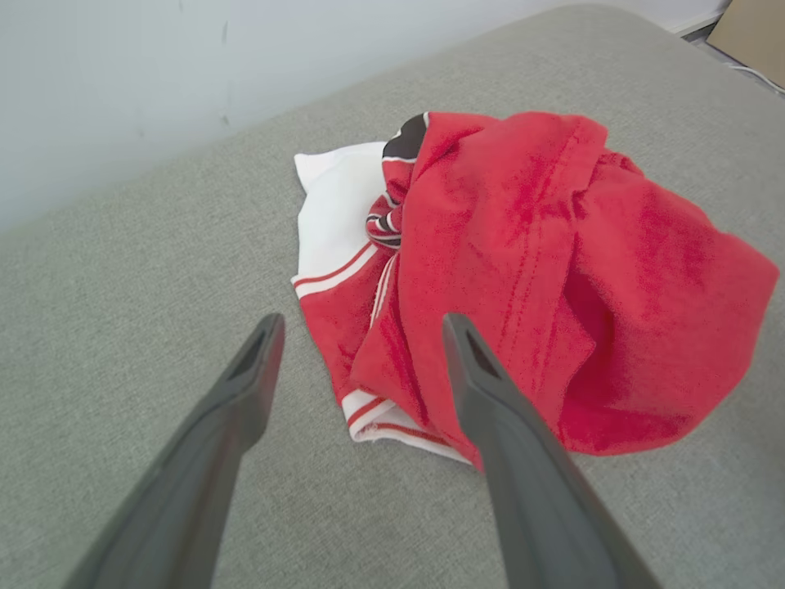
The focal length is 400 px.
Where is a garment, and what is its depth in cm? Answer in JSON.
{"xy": [522, 234], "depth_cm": 15.0}
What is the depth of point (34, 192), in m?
0.397
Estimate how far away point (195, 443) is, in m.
0.067
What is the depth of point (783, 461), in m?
0.194
